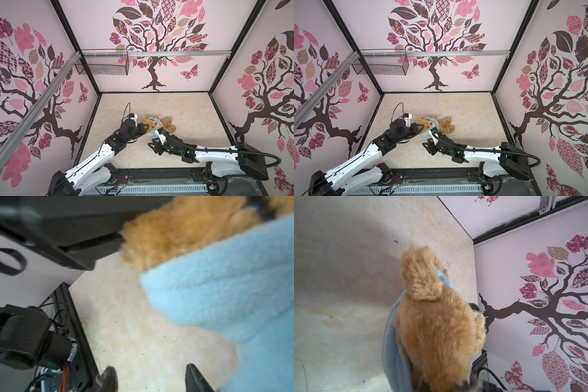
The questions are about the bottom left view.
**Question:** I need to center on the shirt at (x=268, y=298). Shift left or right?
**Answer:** Right

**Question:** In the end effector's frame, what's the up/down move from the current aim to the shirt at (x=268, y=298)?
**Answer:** 59 mm up

